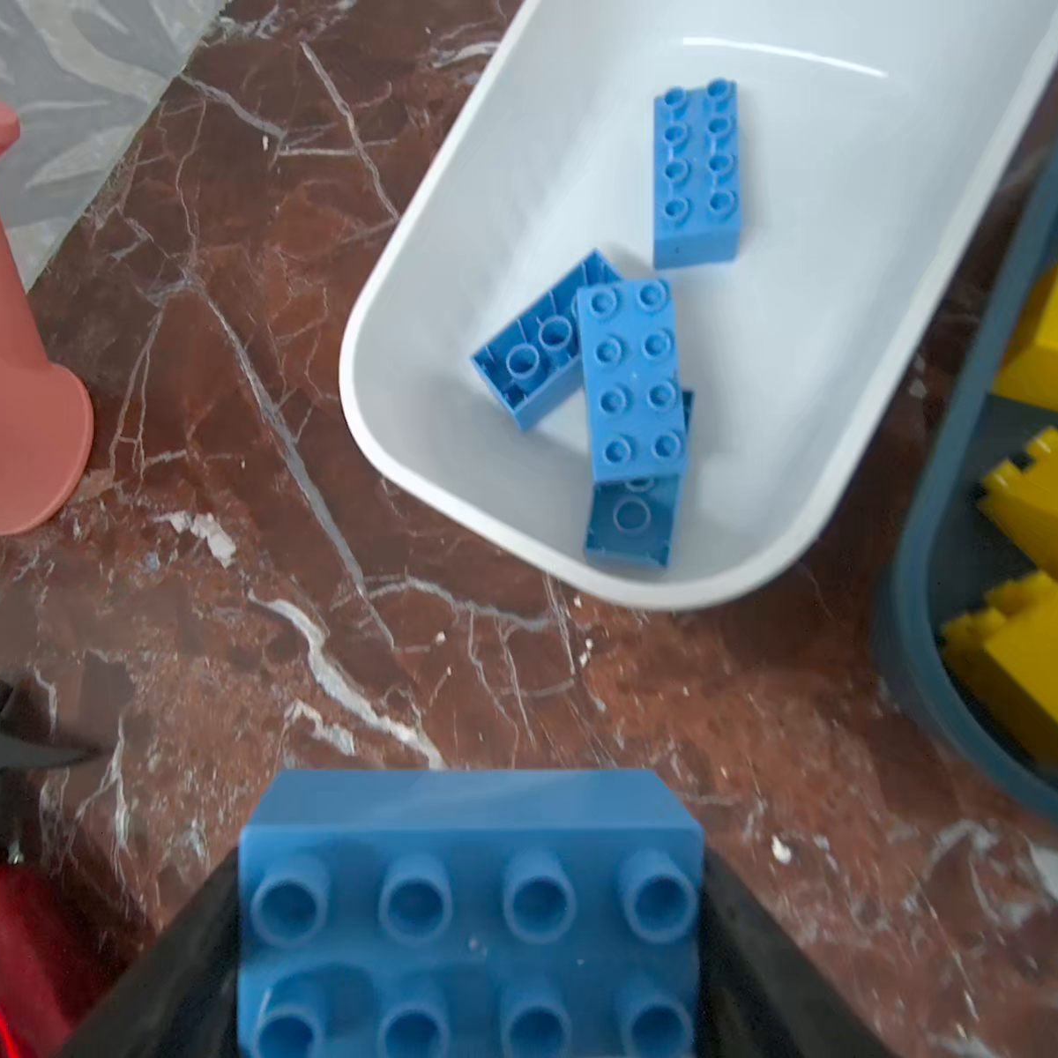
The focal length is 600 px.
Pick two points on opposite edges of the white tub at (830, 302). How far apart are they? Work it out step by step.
True span ≈ 16.5 cm
Edge pixels: (462, 110), (920, 339)
Apparent span = sqrt((920 - 462)^2 + (339 - 110)^2) = 512 px
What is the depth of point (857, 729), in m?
0.20
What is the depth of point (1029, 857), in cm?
17.9
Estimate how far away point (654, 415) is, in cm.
20.3
